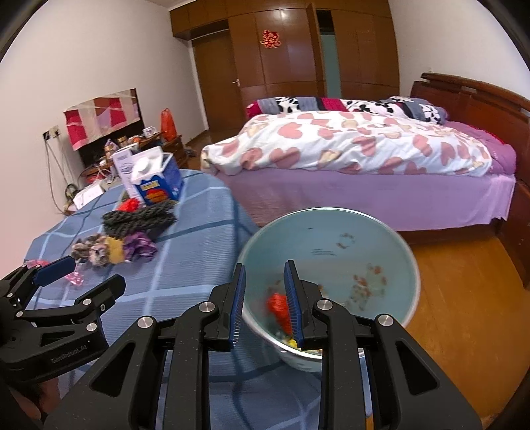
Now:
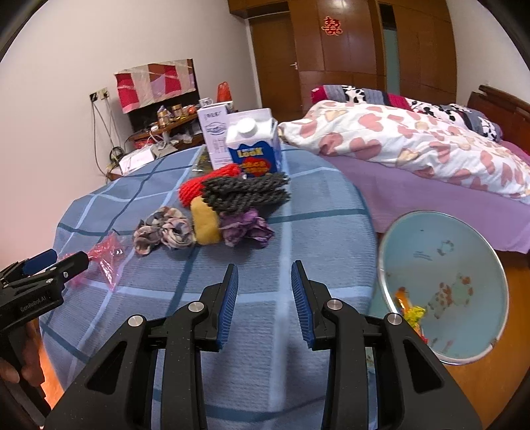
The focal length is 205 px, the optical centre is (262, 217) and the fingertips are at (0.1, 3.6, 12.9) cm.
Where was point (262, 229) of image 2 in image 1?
[146, 247]
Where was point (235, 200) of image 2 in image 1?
[119, 228]
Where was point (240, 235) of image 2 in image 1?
[130, 253]
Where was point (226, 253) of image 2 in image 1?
[128, 267]
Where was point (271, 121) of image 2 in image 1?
[162, 157]
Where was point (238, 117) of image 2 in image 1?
[138, 157]
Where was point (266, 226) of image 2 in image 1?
[149, 244]
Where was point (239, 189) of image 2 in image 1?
[123, 219]
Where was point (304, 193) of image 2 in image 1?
[188, 213]
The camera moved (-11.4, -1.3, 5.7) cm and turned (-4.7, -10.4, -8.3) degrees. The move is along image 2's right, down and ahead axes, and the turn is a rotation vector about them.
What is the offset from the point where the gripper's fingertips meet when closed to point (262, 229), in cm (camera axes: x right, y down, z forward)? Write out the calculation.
Same point in image 1: (146, 247)
Lens distortion: too large to triangulate
Estimated depth ≈ 21.7 cm
Right of the camera = (x − centre x) × depth / focal length = (262 − 262) × 21.7 / 205 = 0.0 cm
Down from the camera = (y − centre y) × depth / focal length = (229 − 217) × 21.7 / 205 = 1.3 cm
Offset = (right, down, depth) − fingertips = (0.0, 1.3, 21.7) − (0.1, 3.6, 12.9) = (-0.1, -2.3, 8.8) cm
Between the fingers? no
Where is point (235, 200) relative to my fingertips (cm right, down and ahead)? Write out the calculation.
Same point in image 1: (119, 228)
Lens distortion: too large to triangulate
Estimated depth ≈ 19.2 cm
Right of the camera = (x − centre x) × depth / focal length = (235 − 262) × 19.2 / 205 = -2.5 cm
Down from the camera = (y − centre y) × depth / focal length = (200 − 217) × 19.2 / 205 = -1.6 cm
Offset = (right, down, depth) − fingertips = (-2.5, -1.6, 19.2) − (0.1, 3.6, 12.9) = (-2.6, -5.2, 6.3) cm
Between the fingers? no
